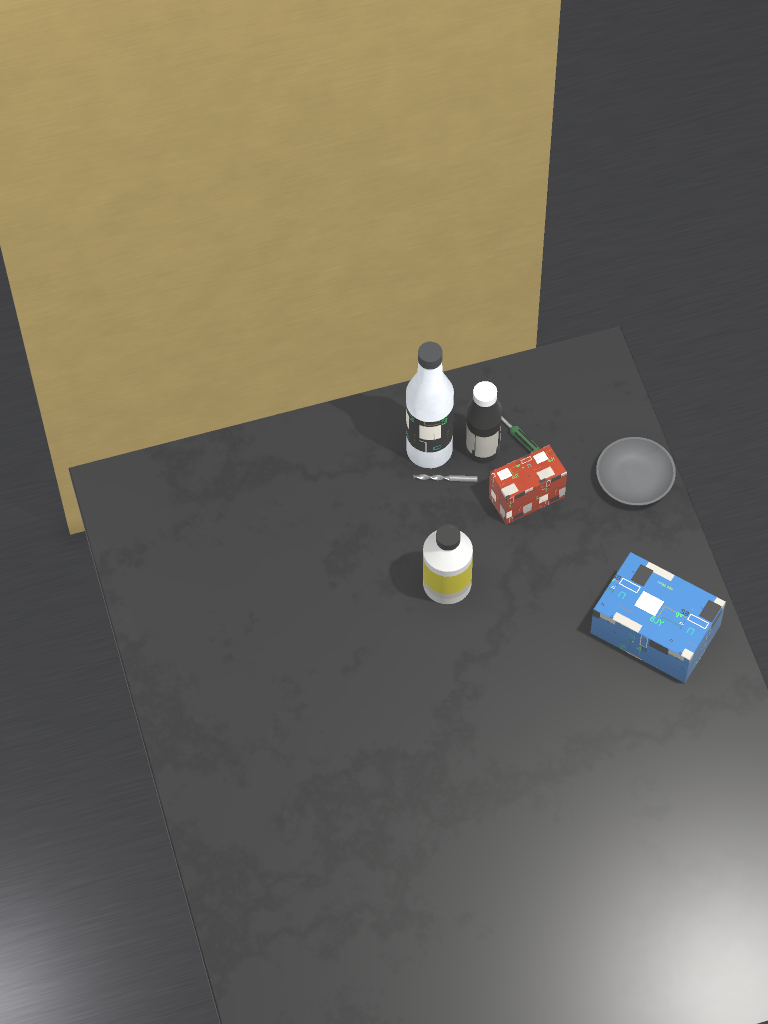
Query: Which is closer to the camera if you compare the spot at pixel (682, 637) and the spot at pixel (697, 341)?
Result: The spot at pixel (682, 637).
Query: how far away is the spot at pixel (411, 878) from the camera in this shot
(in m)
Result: 3.10 meters.
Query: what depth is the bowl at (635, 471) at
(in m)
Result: 3.37 meters.
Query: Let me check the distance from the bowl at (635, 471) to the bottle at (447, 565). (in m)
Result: 0.32 meters.
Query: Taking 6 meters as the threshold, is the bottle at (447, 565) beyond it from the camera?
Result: Nope.
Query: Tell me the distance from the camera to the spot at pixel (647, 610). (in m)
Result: 3.20 meters.
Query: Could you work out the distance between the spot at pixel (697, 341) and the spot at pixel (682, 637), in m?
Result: 1.26 meters.
